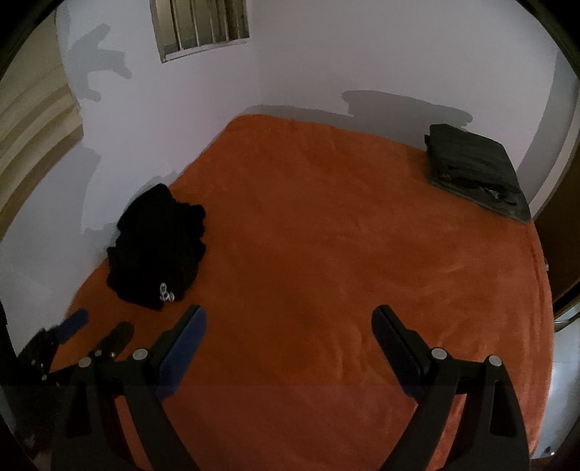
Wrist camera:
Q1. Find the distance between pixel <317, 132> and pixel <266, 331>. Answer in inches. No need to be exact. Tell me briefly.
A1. Somewhere around 28 inches.

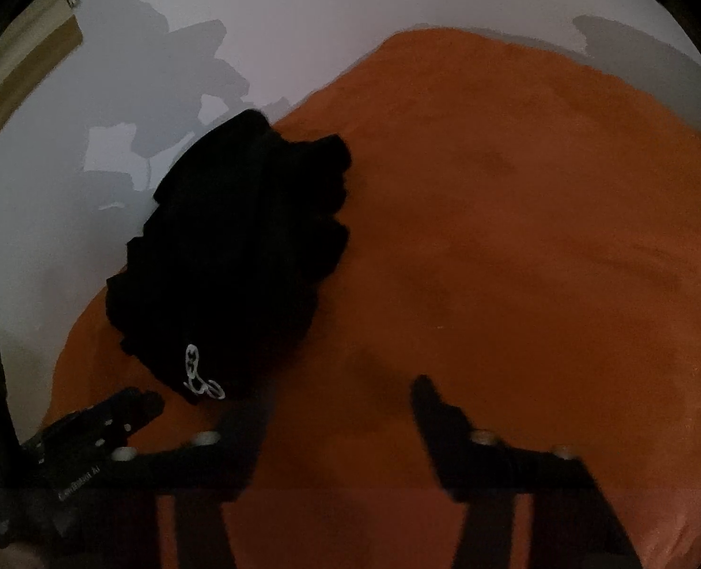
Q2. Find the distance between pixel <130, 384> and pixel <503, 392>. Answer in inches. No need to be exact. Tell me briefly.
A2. Somewhere around 13 inches.

